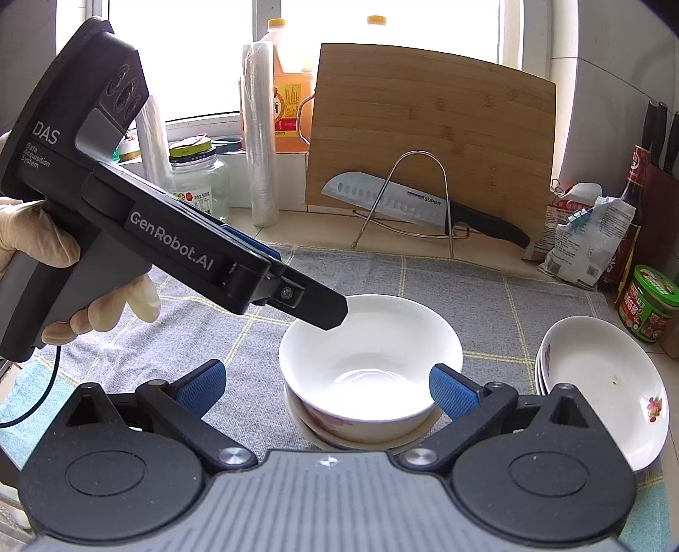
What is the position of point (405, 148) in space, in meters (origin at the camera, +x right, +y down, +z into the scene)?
(0.102, -0.189, 0.382)

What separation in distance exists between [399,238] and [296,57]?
34.6 cm

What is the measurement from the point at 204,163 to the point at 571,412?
512mm

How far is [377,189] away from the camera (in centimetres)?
40.1

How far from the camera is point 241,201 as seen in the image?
558mm

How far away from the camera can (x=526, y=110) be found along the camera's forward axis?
321 millimetres

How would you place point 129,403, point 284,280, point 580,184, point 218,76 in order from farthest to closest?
point 218,76 → point 580,184 → point 284,280 → point 129,403

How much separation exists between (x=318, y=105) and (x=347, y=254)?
21.7 centimetres

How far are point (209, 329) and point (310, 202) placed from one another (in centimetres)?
22.9

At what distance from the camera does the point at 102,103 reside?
0.094 meters

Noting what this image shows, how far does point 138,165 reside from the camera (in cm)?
55.2

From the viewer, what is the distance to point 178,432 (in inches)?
2.39

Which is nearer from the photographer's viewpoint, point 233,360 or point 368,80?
point 233,360

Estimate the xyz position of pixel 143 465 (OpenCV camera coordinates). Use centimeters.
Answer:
(-3.3, 3.1, 4.4)

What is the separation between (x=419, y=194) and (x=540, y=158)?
0.193 metres

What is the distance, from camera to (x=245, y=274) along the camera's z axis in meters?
0.091

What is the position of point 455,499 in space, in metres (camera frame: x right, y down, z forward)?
(0.020, 0.033, 0.039)

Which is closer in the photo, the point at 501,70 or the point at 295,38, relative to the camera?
the point at 501,70

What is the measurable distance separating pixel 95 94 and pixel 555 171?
1.942 feet

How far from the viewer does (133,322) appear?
0.320 m

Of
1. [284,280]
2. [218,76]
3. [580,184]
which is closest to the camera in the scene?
[284,280]

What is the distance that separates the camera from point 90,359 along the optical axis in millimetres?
268

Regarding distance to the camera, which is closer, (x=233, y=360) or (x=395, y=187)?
(x=233, y=360)
